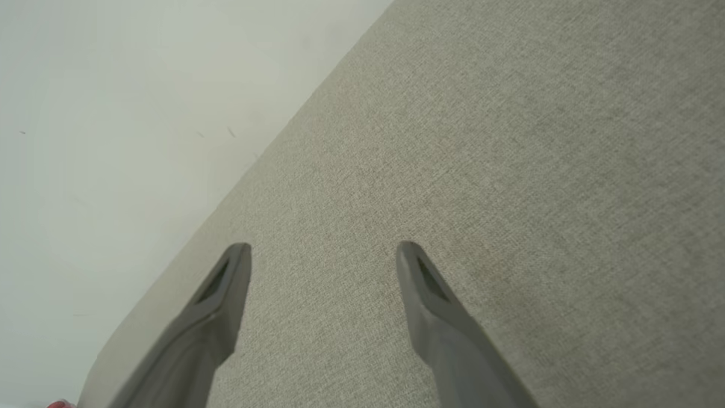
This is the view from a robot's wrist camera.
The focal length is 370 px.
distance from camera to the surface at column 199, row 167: 59.4 cm
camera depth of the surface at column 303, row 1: 48.6 cm
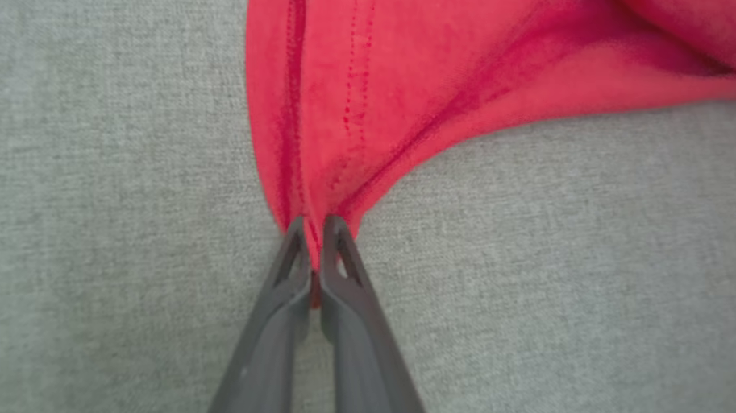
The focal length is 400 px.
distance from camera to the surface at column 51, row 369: 7.4 cm
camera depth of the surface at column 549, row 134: 12.6 cm
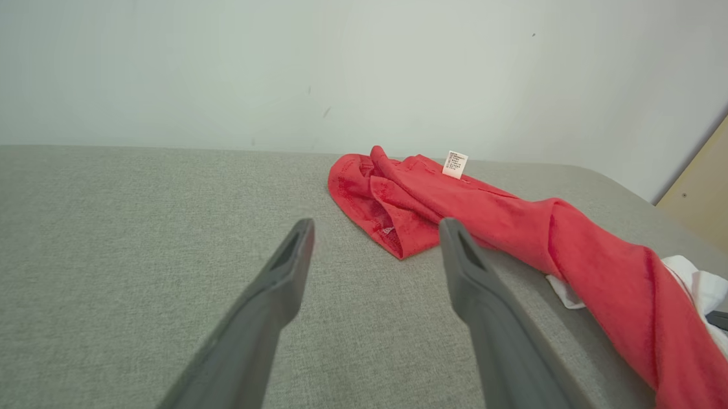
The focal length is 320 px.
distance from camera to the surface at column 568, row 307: 24.8 cm
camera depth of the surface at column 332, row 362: 17.8 cm
